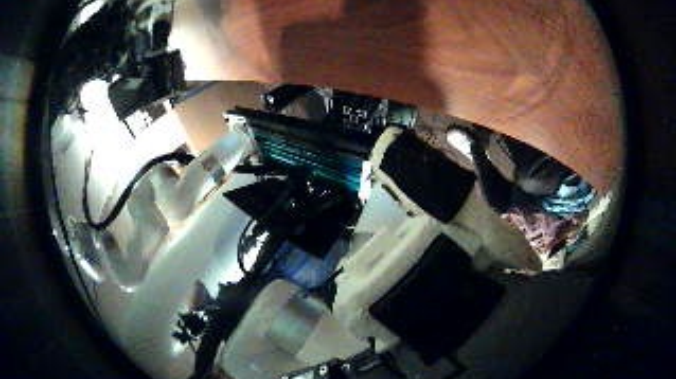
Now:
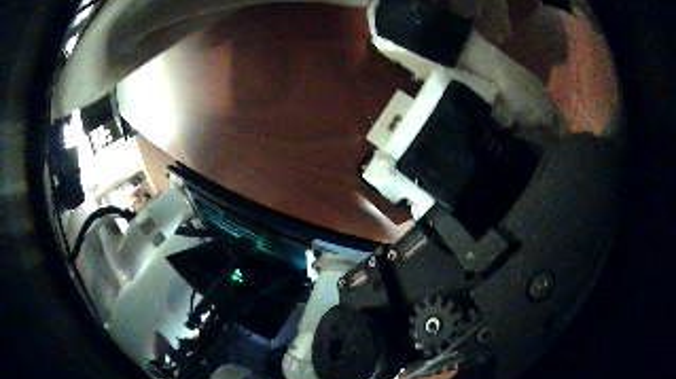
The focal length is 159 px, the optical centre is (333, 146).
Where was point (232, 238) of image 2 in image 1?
[290, 168]
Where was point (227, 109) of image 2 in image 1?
[329, 15]
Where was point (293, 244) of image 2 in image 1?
[349, 161]
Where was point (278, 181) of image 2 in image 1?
[366, 62]
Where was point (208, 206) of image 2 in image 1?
[270, 139]
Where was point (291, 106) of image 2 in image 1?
[381, 8]
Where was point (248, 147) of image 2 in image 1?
[345, 40]
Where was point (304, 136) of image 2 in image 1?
[389, 25]
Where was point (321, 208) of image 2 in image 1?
[396, 81]
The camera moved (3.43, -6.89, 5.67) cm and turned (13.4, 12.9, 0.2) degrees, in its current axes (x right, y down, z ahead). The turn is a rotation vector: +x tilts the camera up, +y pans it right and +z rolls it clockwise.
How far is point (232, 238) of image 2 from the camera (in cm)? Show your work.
In image 1: (290, 168)
Lens distortion: too large to triangulate
Depth ~ 32.9 cm
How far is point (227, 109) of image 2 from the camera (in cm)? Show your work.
In image 1: (329, 15)
Lens distortion: too large to triangulate
Depth ~ 9.2 cm
